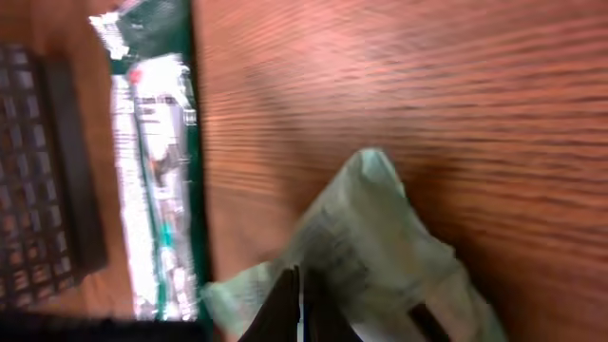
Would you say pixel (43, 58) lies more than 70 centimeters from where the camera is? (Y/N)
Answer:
N
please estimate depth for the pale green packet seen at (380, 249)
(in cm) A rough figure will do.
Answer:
about 9 centimeters
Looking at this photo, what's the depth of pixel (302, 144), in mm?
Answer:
about 126 millimeters
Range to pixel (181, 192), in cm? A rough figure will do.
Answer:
about 19 centimeters
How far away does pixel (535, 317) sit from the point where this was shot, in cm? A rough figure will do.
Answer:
about 8 centimeters
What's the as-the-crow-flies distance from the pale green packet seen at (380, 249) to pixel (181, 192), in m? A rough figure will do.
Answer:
about 0.14 meters
